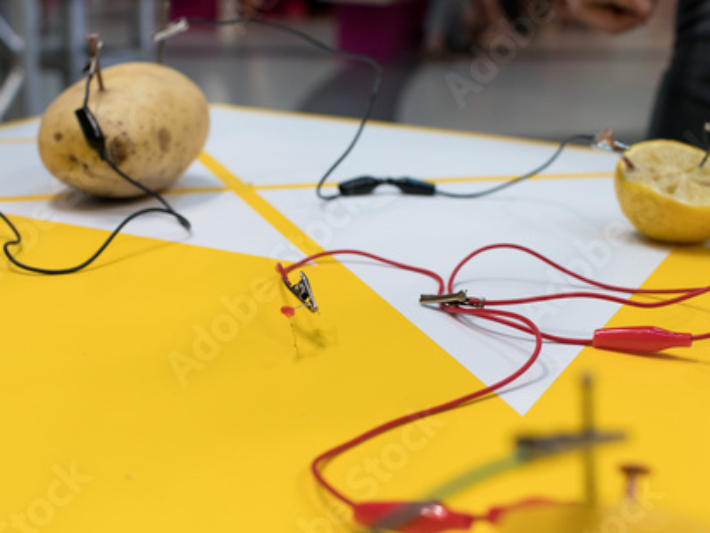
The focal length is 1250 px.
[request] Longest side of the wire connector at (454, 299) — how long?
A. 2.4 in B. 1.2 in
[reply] B
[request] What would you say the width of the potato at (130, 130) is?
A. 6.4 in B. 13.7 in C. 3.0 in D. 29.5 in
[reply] C
